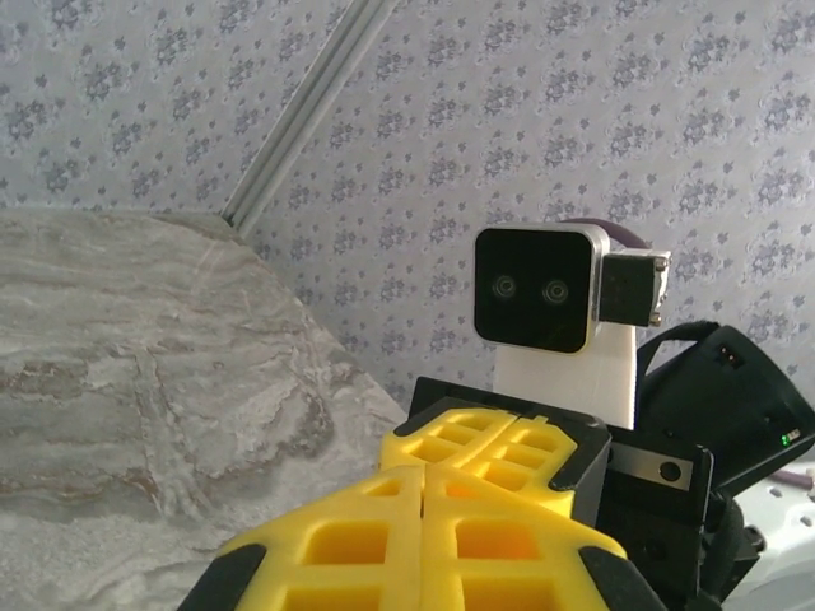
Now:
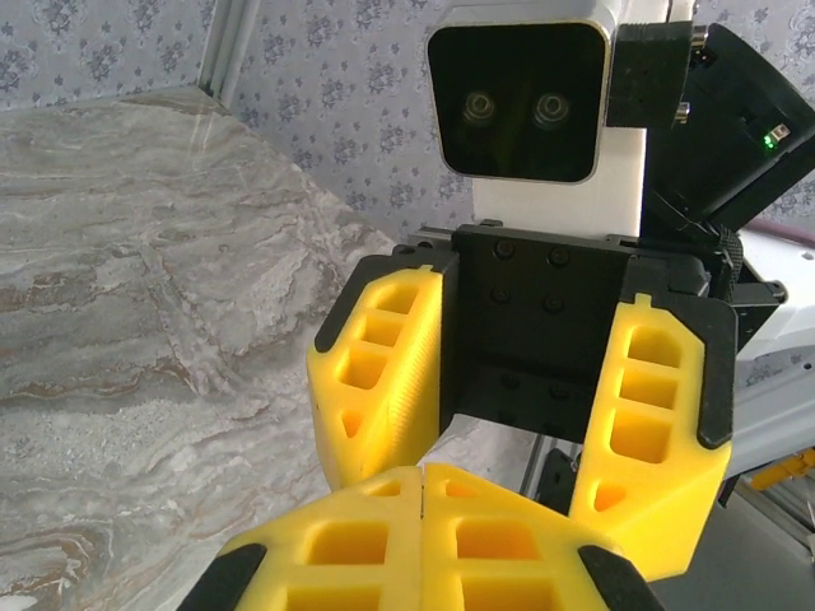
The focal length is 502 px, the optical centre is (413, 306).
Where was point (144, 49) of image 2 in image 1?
[185, 178]
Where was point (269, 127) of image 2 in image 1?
[278, 262]
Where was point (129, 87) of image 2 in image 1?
[160, 206]
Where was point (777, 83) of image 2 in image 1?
moved
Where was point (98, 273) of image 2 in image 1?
[90, 369]
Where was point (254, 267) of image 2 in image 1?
[243, 389]
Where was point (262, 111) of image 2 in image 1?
[275, 247]
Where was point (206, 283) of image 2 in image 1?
[195, 397]
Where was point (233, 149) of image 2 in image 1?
[243, 275]
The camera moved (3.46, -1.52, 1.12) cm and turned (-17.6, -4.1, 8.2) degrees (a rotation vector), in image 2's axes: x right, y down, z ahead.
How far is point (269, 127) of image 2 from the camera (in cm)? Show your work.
Same point in image 1: (278, 262)
Lens distortion: small
With the camera's turn undone = (278, 262) rotated by (17.6, 4.1, -8.2) degrees = (291, 119)
Disparity in x = 291 - 269 = 22 px
Pixels from centre = 291 - 413 = -122 px
Depth = (focal length * move right - pixels from centre * move ahead) / disparity = (502 * 3.46 - (-122) * 1.12) / 22 = (1736.92 - (-136.64)) / 22 = 1873.56 / 22 = 85.2 cm
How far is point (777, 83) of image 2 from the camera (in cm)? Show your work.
Same point in image 1: it moved, so can't triangulate
Depth by eye ≈ 16.5 cm
